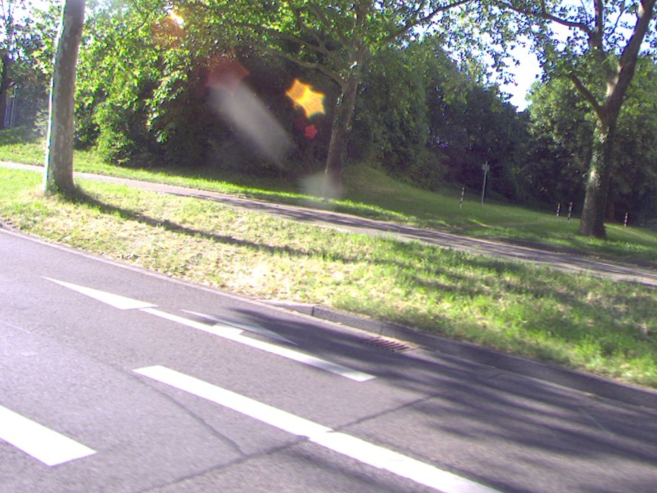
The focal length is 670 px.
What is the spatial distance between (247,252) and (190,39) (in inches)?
500

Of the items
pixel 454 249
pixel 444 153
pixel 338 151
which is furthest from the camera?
pixel 444 153

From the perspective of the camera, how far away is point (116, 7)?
2179 cm

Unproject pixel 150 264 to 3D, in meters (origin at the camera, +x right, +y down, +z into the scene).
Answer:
(-2.70, 0.25, 10.68)

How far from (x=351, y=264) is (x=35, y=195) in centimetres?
856

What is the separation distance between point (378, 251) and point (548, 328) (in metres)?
4.65

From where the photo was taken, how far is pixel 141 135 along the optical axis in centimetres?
2922

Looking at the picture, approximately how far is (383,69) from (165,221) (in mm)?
15232

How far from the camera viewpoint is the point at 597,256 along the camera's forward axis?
1503 centimetres

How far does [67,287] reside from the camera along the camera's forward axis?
8.36 meters

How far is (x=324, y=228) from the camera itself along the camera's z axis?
14.9 metres

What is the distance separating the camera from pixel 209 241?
12.7 metres

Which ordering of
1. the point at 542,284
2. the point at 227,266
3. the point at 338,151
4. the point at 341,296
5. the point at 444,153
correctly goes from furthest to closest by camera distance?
the point at 444,153 > the point at 338,151 > the point at 227,266 > the point at 542,284 > the point at 341,296

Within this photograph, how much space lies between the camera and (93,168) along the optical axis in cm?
2841

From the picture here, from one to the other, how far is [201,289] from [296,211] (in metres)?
9.36

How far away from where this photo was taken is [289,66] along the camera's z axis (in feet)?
95.9

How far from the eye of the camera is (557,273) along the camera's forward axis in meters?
11.1

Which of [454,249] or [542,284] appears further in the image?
[454,249]

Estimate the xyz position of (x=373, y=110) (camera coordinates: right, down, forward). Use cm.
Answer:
(232, -657, 3354)

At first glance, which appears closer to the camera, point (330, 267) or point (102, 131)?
point (330, 267)

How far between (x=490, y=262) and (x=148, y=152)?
20721 mm

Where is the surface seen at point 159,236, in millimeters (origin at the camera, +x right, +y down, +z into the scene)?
(-3125, -202, 13021)

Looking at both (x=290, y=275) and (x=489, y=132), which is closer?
(x=290, y=275)
